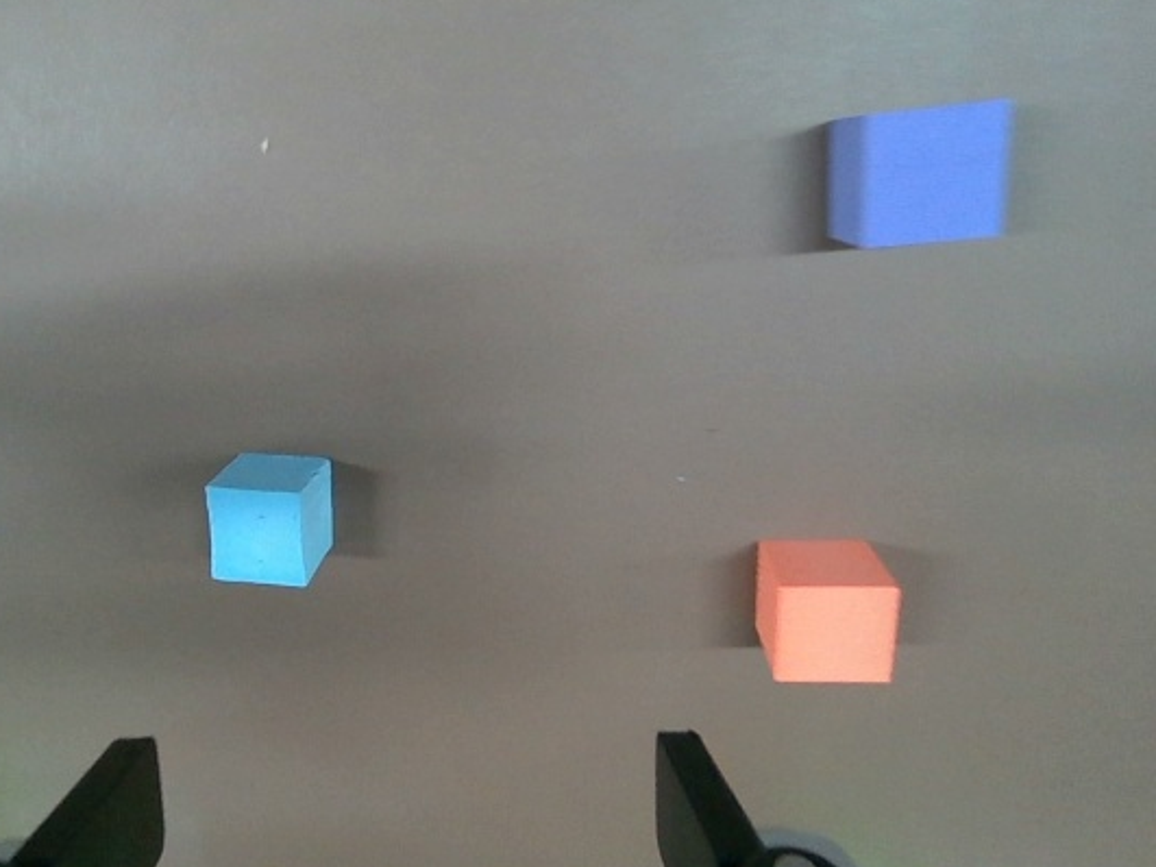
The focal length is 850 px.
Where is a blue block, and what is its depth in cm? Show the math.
Location: (917, 177)
Endpoints: (915, 109), (927, 242)
Span in pixels = sqrt((927 - 915)^2 + (242 - 109)^2) = 134 px
Real span: about 5.9 cm
Distance = focal length * real span / span in pixels = 850 * 5.9 / 134 = 37.4 cm
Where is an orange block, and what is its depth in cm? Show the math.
Location: (824, 591)
Endpoints: (828, 541), (828, 680)
Span in pixels = 680 - 541 = 139 px
Real span: about 8.0 cm
Distance = focal length * real span / span in pixels = 850 * 8.0 / 139 = 48.9 cm
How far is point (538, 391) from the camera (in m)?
0.499
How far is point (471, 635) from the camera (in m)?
0.561
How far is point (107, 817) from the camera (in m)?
0.127
